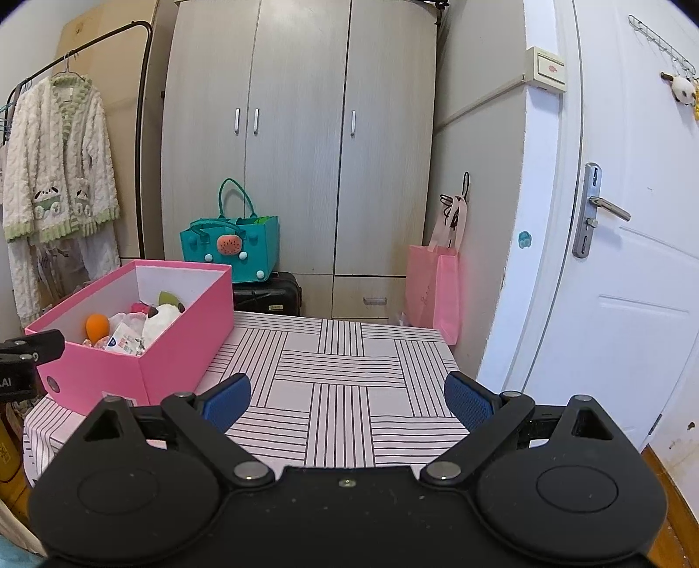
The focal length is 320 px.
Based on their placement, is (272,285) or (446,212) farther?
(272,285)

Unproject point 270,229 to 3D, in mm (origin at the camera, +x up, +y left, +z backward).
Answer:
(254, 254, -1067)

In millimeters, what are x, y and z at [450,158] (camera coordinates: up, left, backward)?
(510, -366, -1024)

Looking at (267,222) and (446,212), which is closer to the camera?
(446,212)

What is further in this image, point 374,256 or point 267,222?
point 374,256

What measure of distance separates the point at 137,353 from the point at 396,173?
1.082 metres

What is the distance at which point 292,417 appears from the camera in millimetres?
363

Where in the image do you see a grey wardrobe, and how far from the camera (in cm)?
(302, 144), 108.8 cm

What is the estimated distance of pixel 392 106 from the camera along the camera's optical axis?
1.059 m

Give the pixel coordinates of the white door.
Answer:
(625,262)

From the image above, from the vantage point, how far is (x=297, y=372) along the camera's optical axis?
0.448m

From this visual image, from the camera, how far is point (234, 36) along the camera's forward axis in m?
0.870

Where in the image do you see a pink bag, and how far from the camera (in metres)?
(435,289), 0.860 metres

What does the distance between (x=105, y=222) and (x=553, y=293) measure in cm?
164.6

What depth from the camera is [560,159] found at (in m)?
0.535

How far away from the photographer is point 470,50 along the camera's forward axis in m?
0.748

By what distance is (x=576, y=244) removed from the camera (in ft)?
1.953

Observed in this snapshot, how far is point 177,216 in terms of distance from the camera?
1130mm

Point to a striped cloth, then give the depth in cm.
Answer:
[345,376], 45.2 cm

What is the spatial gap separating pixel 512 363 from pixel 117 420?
32.30 inches

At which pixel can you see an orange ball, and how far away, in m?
(97,326), 0.377 m

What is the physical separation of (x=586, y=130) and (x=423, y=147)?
0.710 metres

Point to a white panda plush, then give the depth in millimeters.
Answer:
[162,317], 383 millimeters
